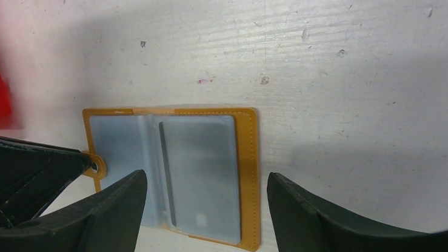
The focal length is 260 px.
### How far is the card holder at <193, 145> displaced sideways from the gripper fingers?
left by 1.0 centimeters

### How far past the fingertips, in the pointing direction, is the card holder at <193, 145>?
4.2 centimeters

